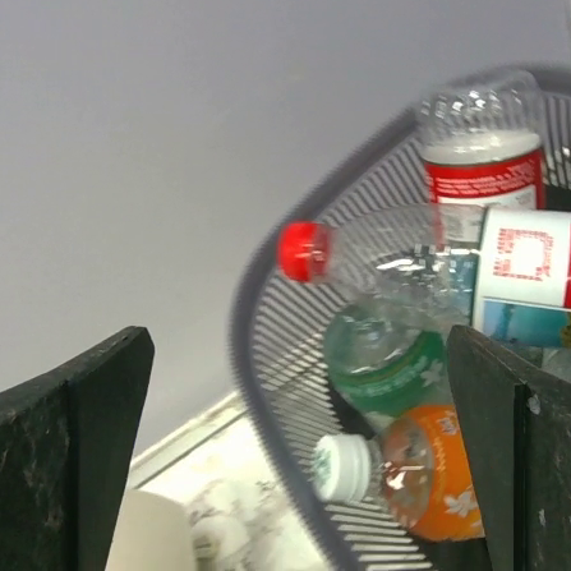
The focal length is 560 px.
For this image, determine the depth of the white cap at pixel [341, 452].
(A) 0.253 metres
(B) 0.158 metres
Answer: (A)
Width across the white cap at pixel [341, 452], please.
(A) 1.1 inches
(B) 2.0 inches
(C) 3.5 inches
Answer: (A)
